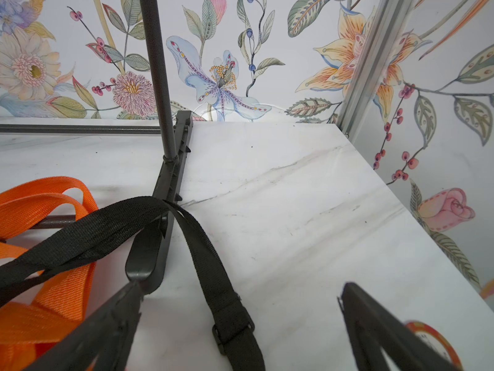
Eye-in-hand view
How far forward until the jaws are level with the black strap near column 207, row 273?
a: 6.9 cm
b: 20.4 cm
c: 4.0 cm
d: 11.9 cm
a

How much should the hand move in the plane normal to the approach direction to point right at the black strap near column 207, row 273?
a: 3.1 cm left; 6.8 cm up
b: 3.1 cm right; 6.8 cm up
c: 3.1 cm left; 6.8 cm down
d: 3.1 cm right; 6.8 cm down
c

